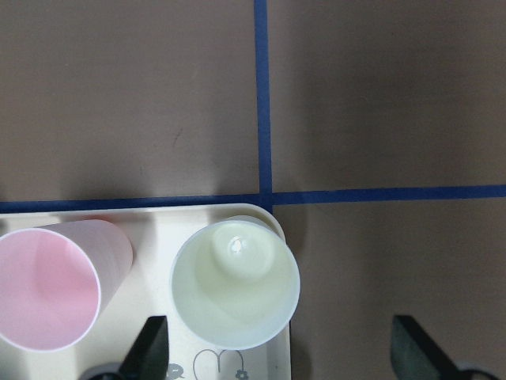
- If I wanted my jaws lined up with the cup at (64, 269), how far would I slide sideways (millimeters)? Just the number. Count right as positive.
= -158
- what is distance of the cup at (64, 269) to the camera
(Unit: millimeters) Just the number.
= 279
